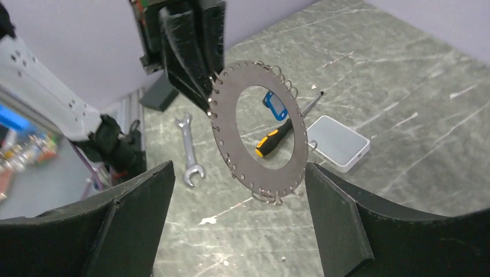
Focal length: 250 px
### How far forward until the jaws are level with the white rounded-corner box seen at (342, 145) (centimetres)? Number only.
18.5

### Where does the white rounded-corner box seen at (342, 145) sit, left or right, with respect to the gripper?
right

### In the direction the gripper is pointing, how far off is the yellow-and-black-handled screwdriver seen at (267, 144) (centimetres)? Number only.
21.9

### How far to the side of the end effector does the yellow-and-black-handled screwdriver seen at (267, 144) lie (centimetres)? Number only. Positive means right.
+4.0

